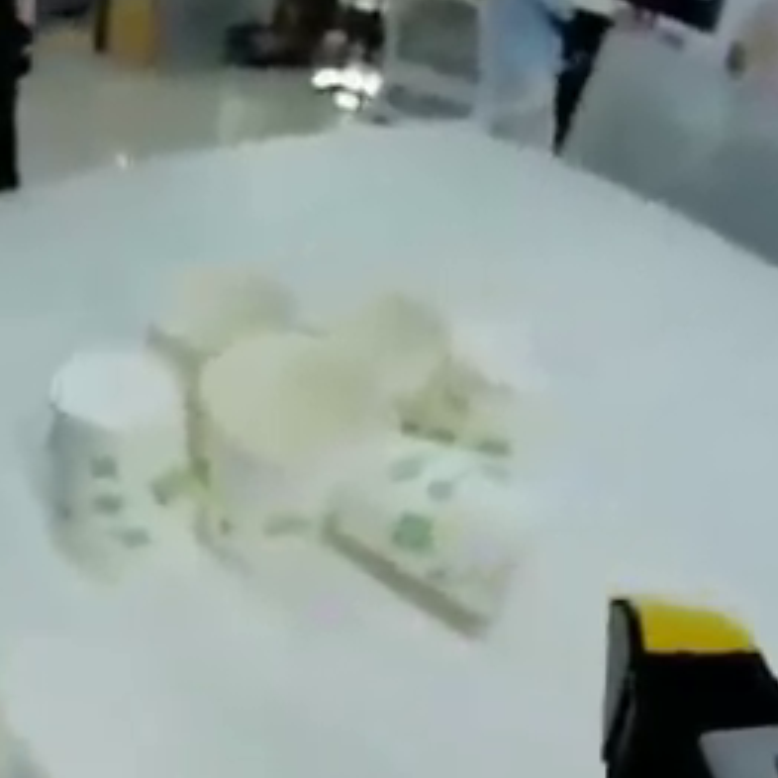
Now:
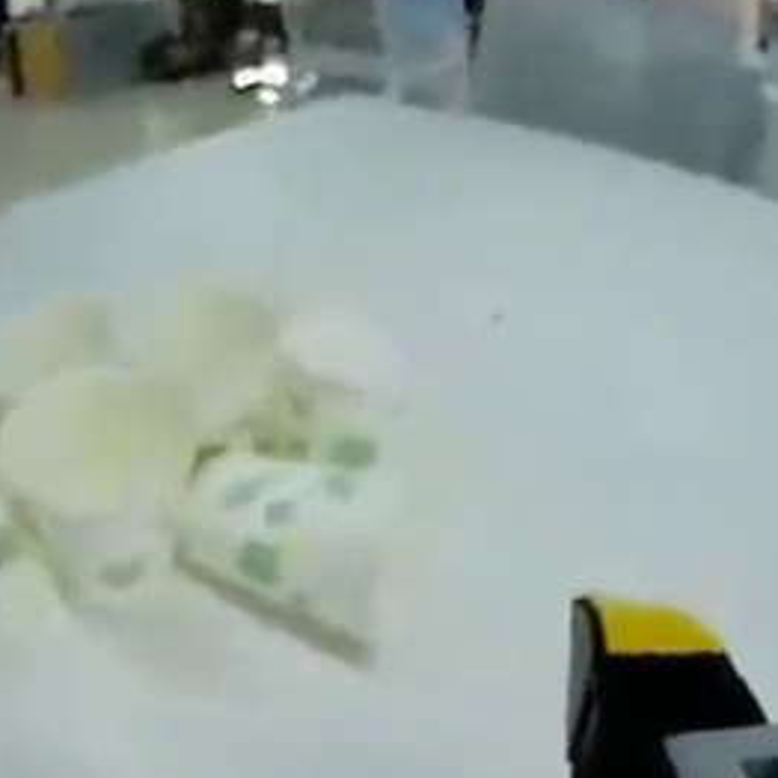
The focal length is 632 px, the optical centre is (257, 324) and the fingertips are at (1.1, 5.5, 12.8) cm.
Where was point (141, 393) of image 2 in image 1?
[338, 363]
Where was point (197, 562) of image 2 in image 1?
[340, 528]
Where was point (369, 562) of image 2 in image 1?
[514, 547]
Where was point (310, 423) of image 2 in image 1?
[462, 417]
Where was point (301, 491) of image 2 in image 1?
[460, 474]
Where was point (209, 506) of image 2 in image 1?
[378, 476]
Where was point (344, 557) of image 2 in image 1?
[492, 539]
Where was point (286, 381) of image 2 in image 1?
[446, 378]
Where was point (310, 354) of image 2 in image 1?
[478, 359]
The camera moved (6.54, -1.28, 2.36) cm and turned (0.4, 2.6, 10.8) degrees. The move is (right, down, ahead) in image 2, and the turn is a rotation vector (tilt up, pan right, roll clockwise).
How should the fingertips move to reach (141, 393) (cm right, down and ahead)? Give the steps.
Same point in image 1: (338, 363)
Lens distortion: small
Corrected for the turn = (338, 363) rotated by (-0.4, -2.6, -10.8) degrees = (315, 354)
Disparity in x = 315 - 141 = 174 px
Pixels from centre = 315 - 257 = 58 px
Depth = (focal length * move right - pixels from centre * move ahead) / disparity = (632 * 6.54 - 58 * 2.36) / 174 = (4133.28 - 136.88) / 174 = 3996.4 / 174 = 23.0 cm
Right of the camera = (x - centre x) * depth / focal length = (141 - 257) * 23.0 / 632 = -4.2 cm
Down from the camera = (y - centre y) * depth / focal length = (393 - 324) * 23.0 / 632 = 2.5 cm
Offset = (right, down, depth) - fingertips = (-4.2, 2.5, 23.0) - (1.1, 5.5, 12.8) = (-5.3, -3.0, 10.2) cm
Is that point where the fingertips would close? no
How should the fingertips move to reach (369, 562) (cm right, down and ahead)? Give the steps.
Same point in image 1: (514, 547)
Lens distortion: too large to triangulate
Depth ~ 19.5 cm
Right of the camera ~ 3.7 cm
Down from the camera ~ 7.9 cm
Offset = (right, down, depth) - fingertips = (3.7, 7.9, 19.5) - (1.1, 5.5, 12.8) = (2.6, 2.4, 6.7) cm
Is that point where the fingertips would close? no
